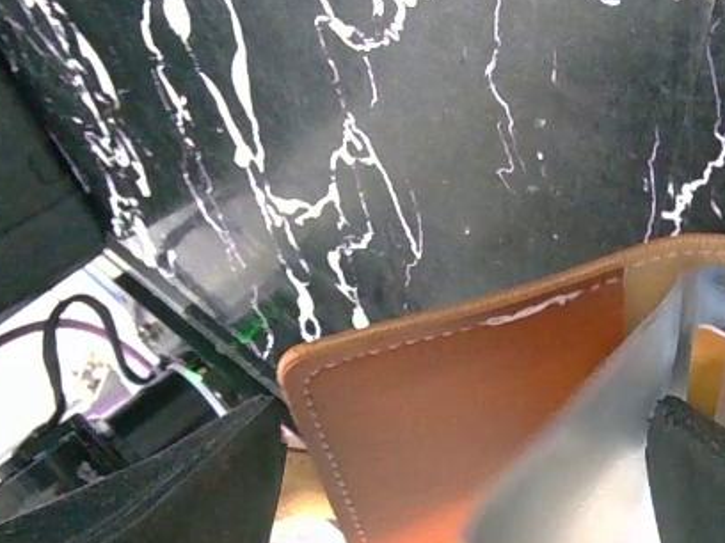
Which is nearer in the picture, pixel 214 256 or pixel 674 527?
pixel 674 527

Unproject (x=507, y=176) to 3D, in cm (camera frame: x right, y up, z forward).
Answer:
(3.1, 2.0, 16.0)

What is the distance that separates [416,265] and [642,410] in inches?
3.55

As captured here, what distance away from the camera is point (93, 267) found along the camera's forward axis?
1.614 ft

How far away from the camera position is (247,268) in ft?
1.028

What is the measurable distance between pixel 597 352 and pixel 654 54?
0.175ft

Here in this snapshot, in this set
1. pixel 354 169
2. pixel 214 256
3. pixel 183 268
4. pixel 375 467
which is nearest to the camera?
pixel 375 467

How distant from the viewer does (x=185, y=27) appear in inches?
9.06

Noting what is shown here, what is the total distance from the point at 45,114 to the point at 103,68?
0.371 feet

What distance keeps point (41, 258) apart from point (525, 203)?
1.074 feet

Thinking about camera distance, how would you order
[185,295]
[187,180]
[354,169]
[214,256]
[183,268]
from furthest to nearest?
[185,295] → [183,268] → [214,256] → [187,180] → [354,169]

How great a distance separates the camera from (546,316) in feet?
0.435

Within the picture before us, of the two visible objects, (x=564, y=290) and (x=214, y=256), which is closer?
(x=564, y=290)

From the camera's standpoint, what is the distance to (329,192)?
0.734 ft

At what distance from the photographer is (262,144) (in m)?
0.239

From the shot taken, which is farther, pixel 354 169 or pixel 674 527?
pixel 354 169

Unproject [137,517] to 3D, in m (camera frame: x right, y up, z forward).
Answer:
(-0.025, -0.028, 0.089)

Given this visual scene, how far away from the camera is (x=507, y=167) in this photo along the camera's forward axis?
0.158 meters

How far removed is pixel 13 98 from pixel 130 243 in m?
0.086

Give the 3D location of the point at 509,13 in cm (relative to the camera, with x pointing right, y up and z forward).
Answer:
(2.6, 4.5, 13.4)

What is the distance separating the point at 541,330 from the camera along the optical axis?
0.134 meters

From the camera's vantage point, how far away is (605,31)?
0.396ft

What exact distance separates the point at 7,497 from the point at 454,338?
0.315 m
